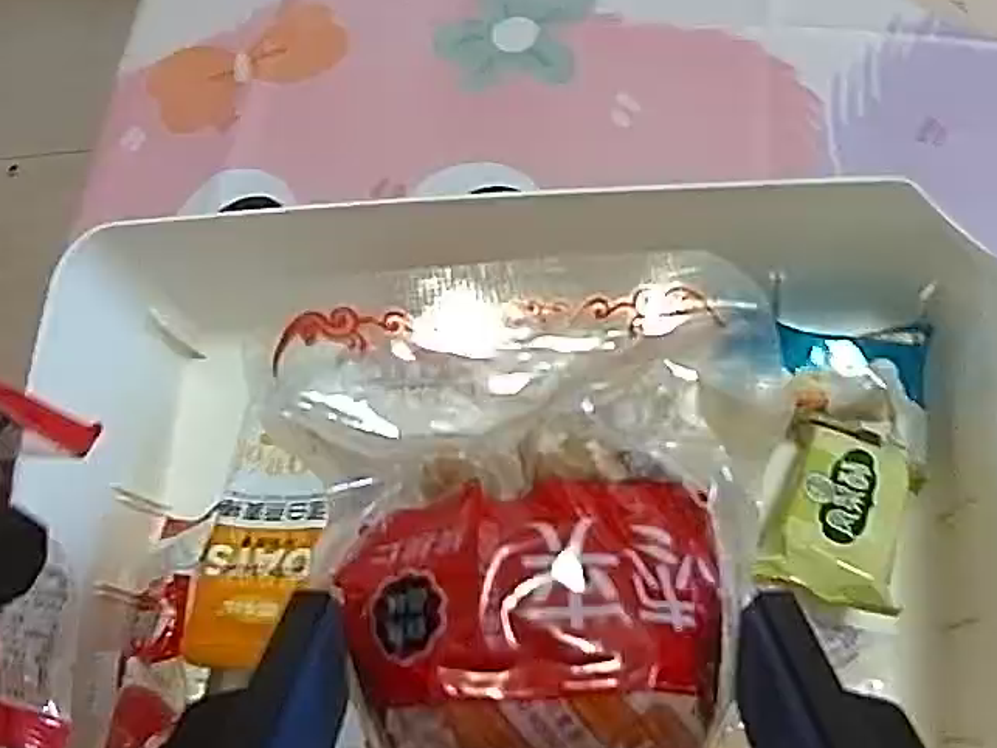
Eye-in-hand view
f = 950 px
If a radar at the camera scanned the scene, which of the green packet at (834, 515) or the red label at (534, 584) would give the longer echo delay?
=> The green packet.
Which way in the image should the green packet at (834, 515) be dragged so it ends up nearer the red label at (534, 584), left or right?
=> Left.
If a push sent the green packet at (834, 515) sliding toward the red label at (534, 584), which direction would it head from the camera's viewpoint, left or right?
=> Left.
